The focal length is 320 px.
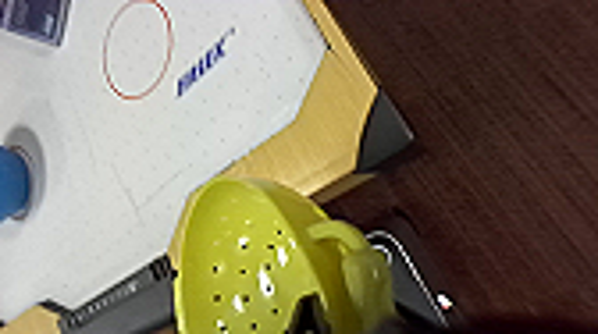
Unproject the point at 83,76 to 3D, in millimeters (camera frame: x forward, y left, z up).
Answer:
(432, 289, 122)

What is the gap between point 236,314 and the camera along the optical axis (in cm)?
19.2

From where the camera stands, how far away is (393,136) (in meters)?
0.24

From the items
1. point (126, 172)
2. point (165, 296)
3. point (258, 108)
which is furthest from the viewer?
point (126, 172)

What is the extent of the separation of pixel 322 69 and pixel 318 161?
7.7 centimetres

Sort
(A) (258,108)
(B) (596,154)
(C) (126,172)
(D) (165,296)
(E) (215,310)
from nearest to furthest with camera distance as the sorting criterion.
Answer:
1. (E) (215,310)
2. (A) (258,108)
3. (D) (165,296)
4. (C) (126,172)
5. (B) (596,154)

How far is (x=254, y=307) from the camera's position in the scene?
191 millimetres

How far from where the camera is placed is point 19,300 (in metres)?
0.52

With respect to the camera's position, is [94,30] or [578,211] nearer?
[94,30]

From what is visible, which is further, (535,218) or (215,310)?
(535,218)

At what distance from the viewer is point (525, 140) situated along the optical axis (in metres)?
0.83

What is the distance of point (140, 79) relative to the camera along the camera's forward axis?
381 millimetres

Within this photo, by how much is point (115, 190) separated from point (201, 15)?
0.24 meters

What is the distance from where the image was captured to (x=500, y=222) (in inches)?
33.77

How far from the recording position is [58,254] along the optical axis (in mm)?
463

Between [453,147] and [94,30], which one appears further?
[453,147]

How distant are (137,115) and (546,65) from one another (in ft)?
3.07

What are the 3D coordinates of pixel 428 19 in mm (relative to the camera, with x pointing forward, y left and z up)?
(929, -377, 428)

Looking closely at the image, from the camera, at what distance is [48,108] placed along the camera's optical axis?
1.548 feet

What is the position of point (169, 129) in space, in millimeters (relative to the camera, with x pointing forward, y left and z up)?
(359, 144, 42)

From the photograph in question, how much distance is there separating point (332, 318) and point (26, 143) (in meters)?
0.59

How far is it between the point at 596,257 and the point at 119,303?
1.01 m

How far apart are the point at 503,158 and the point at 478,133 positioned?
90 millimetres
